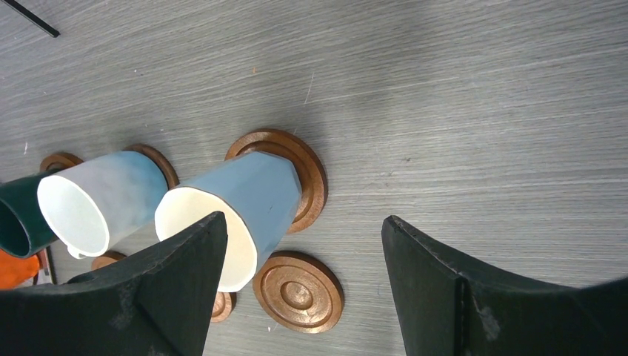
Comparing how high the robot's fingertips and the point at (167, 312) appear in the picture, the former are higher.
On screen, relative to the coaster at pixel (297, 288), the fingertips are higher.
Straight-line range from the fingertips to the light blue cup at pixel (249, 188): 0.083 m.
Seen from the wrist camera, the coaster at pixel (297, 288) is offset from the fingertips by 0.011 m to the left.
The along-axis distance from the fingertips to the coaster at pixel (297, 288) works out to 0.059 m.
